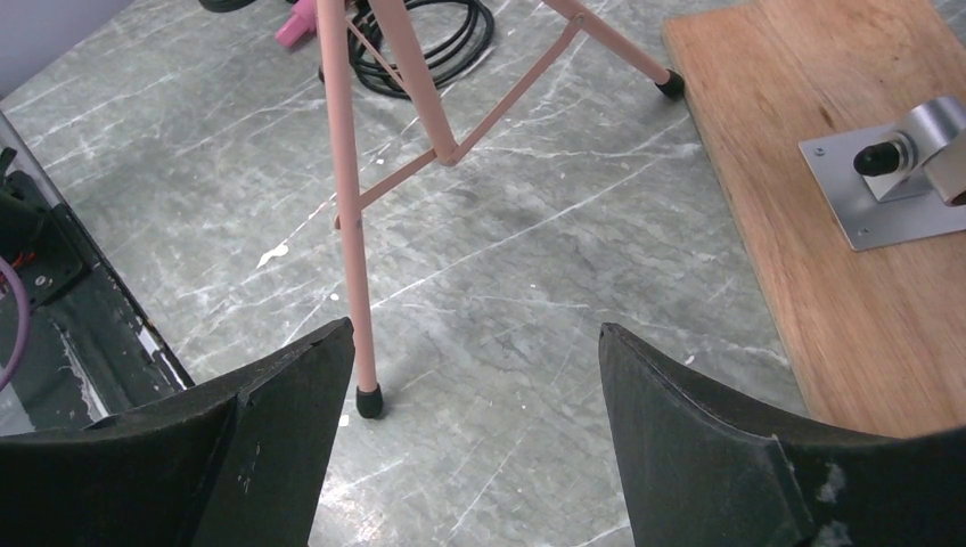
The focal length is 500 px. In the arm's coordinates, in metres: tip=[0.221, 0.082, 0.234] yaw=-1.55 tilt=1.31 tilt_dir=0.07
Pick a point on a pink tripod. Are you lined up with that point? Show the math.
Pink tripod: pixel (414, 79)
Going straight down, the gripper lands at: (541, 432)
Gap right in the image ≈ -0.067 m
Gap up in the image ≈ 0.214 m
Image right, in the arm's axes = (cos(yaw), sin(yaw)) = (cos(-1.55), sin(-1.55)) = (0.021, -1.000)
Image up, in the arm's axes = (-sin(yaw), cos(yaw)) = (1.000, 0.021)
Move = gap right · image right + gap up · image up = -0.067 · (0.021, -1.000) + 0.214 · (1.000, 0.021) = (0.213, 0.071) m
Target = tip + move = (0.221, 0.082) + (0.213, 0.071) = (0.434, 0.153) m
Distance to move = √(0.213² + 0.071²) = 0.225 m
Lined up (within 0.02 m)? 0.225 ≥ 0.02, so no
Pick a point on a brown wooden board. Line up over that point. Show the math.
Brown wooden board: pixel (803, 68)
Going straight down, the gripper lands at: (541, 432)
Gap right in the image ≈ 0.241 m
Gap up in the image ≈ 0.294 m
Image right, in the arm's axes = (cos(yaw), sin(yaw)) = (cos(-1.55), sin(-1.55)) = (0.021, -1.000)
Image up, in the arm's axes = (-sin(yaw), cos(yaw)) = (1.000, 0.021)
Move = gap right · image right + gap up · image up = 0.241 · (0.021, -1.000) + 0.294 · (1.000, 0.021) = (0.299, -0.235) m
Target = tip + move = (0.221, 0.082) + (0.299, -0.235) = (0.520, -0.153) m
Distance to move = √(0.299² + (-0.235)²) = 0.380 m
Lined up before the move (within 0.02 m)? 0.380 ≥ 0.02, so no
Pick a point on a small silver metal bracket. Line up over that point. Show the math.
Small silver metal bracket: pixel (893, 207)
Going straight down, the gripper lands at: (541, 432)
Gap right in the image ≈ 0.265 m
Gap up in the image ≈ 0.149 m
Image right, in the arm's axes = (cos(yaw), sin(yaw)) = (cos(-1.55), sin(-1.55)) = (0.021, -1.000)
Image up, in the arm's axes = (-sin(yaw), cos(yaw)) = (1.000, 0.021)
Move = gap right · image right + gap up · image up = 0.265 · (0.021, -1.000) + 0.149 · (1.000, 0.021) = (0.155, -0.262) m
Target = tip + move = (0.221, 0.082) + (0.155, -0.262) = (0.376, -0.180) m
Distance to move = √(0.155² + (-0.262)²) = 0.304 m
Lined up before the move (within 0.02 m)? 0.304 ≥ 0.02, so no
